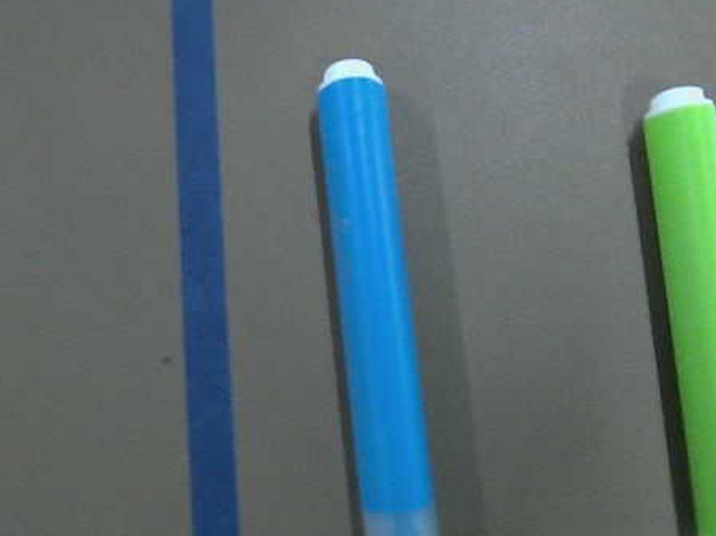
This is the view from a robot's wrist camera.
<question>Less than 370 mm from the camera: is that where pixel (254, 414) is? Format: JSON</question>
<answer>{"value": true}</answer>
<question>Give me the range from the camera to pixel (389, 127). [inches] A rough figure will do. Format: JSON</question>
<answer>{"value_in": 7}</answer>
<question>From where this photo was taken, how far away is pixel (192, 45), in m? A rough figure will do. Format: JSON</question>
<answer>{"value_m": 0.18}</answer>
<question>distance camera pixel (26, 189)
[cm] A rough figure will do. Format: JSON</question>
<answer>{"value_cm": 17}</answer>
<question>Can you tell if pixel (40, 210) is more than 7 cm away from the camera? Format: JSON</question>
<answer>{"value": true}</answer>
